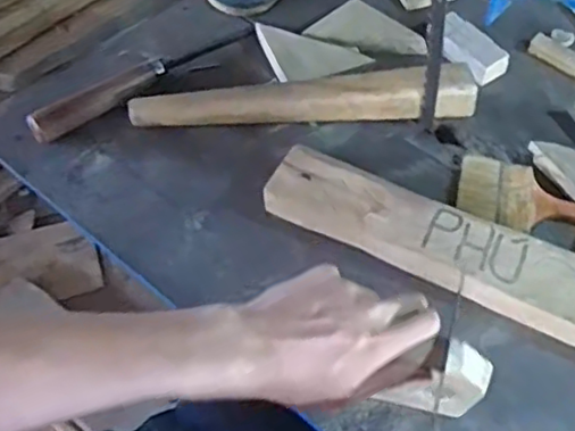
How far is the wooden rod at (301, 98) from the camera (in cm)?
75.4
